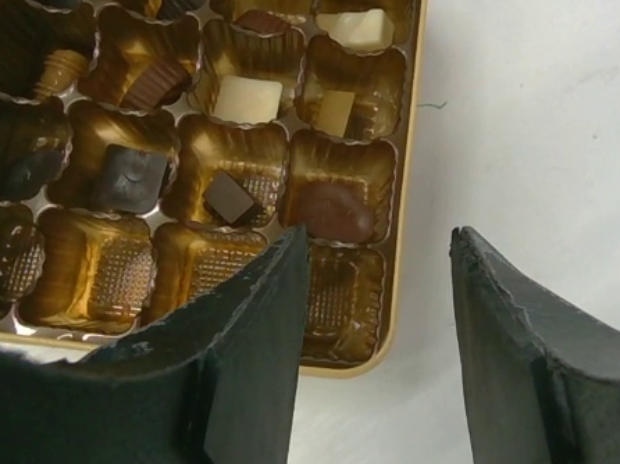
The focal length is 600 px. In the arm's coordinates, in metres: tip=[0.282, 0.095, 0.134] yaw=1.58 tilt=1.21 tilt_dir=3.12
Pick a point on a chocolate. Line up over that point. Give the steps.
Chocolate: at (337, 217)
Going straight down, the gripper lands at: (356, 293)
Offset right in the image ~ -0.010 m
Offset up in the image ~ 0.030 m
Image right, in the arm's axes = (cos(yaw), sin(yaw)) = (cos(1.58), sin(1.58)) = (-0.009, 1.000)
Image up, in the arm's axes = (-sin(yaw), cos(yaw)) = (-1.000, -0.009)
Move = offset right * image right + offset up * image up = -0.010 * (-0.009, 1.000) + 0.030 * (-1.000, -0.009) = (-0.030, -0.010) m
New position = tip + move = (0.282, 0.095) + (-0.030, -0.010) = (0.252, 0.085) m
Length of the move = sqrt((-0.030)**2 + (-0.010)**2) = 0.032 m
Lined up before the move (within 0.02 m)? 0.032 >= 0.02, so no
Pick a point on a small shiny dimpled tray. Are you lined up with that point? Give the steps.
Small shiny dimpled tray: at (173, 118)
Going straight down, the gripper lands at: (356, 293)
Offset right in the image ~ -0.073 m
Offset up in the image ~ 0.061 m
Image right, in the arm's axes = (cos(yaw), sin(yaw)) = (cos(1.58), sin(1.58)) = (-0.009, 1.000)
Image up, in the arm's axes = (-sin(yaw), cos(yaw)) = (-1.000, -0.009)
Move = offset right * image right + offset up * image up = -0.073 * (-0.009, 1.000) + 0.061 * (-1.000, -0.009) = (-0.060, -0.074) m
New position = tip + move = (0.282, 0.095) + (-0.060, -0.074) = (0.222, 0.021) m
Length of the move = sqrt((-0.060)**2 + (-0.074)**2) = 0.095 m
Lined up (within 0.02 m)? 0.095 >= 0.02, so no
